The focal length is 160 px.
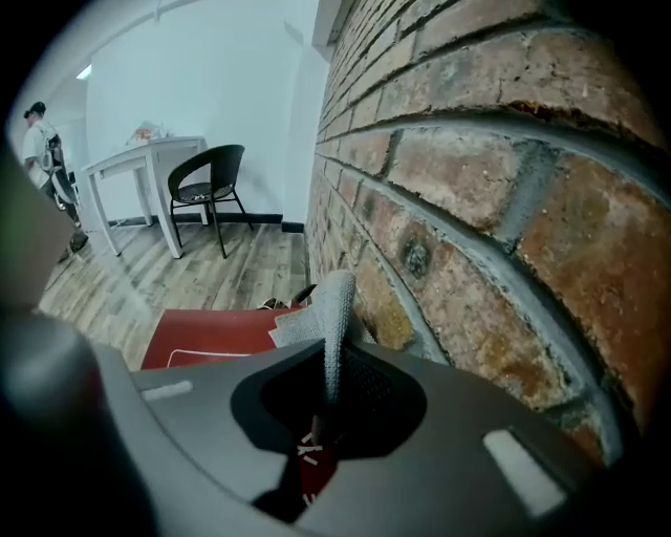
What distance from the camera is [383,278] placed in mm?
143

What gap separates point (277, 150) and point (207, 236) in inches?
34.69

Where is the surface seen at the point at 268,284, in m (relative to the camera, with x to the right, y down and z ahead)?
(-0.376, 0.122, 0.837)

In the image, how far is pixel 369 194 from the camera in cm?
17.3

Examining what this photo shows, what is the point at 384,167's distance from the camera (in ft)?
0.457

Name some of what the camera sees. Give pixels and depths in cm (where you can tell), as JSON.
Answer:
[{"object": "white table", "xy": [147, 157]}, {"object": "red panel", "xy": [211, 335], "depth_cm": 10.3}]

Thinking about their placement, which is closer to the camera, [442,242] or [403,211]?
[442,242]

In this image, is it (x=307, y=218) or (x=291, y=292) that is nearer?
(x=291, y=292)

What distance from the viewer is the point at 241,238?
113.2 cm

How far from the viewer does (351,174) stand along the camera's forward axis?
9.09 inches

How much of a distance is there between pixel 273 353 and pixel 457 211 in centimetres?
12.6

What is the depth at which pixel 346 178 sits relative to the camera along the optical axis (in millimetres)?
258

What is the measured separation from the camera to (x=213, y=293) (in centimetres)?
70.9

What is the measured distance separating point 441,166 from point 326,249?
13.50 inches

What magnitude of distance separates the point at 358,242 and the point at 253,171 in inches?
51.31

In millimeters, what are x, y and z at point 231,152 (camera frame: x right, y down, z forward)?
(-612, -642, 710)

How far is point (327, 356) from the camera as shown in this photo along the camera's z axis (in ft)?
0.297

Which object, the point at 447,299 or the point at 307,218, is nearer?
the point at 447,299
